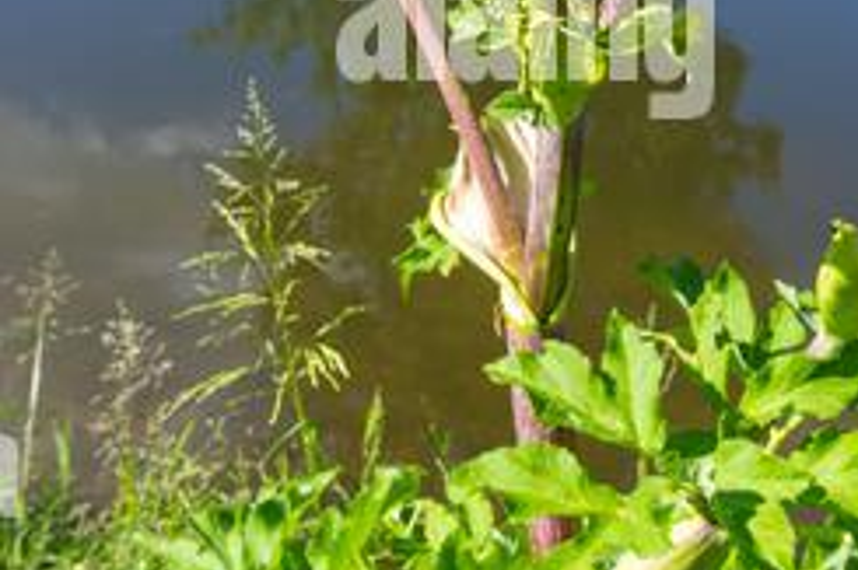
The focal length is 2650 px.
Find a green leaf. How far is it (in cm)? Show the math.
Location: (597, 389)
Edge pixels: (492, 365), (660, 403)
Apparent size = sqrt((660 - 492)^2 + (403 - 365)^2) = 172 px
True size: about 9.3 cm
Depth = focal length * true size / apparent size = 2650 * 9.3 / 172 = 143.3 cm
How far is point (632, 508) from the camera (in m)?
1.36
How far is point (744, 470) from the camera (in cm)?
136.0
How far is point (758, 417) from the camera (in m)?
1.40
